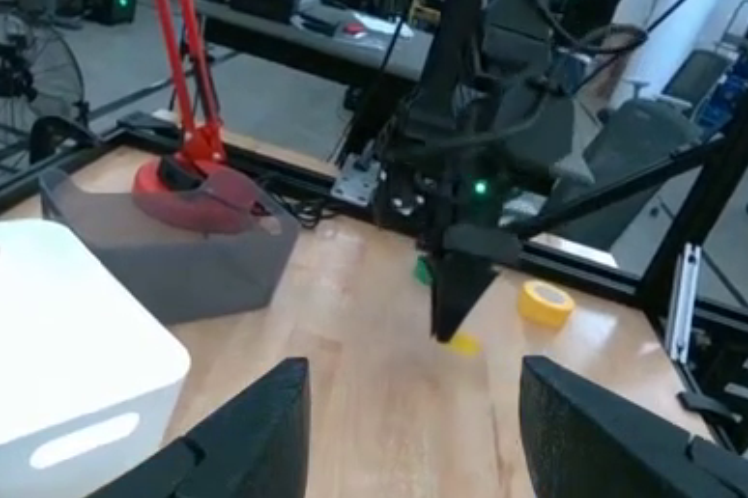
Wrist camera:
[INFO] side shift to align with the grey bin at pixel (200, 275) (mm; count right as positive): -136
[INFO] the grey bin forward offset from the gripper tips along the approach axis (mm): 379
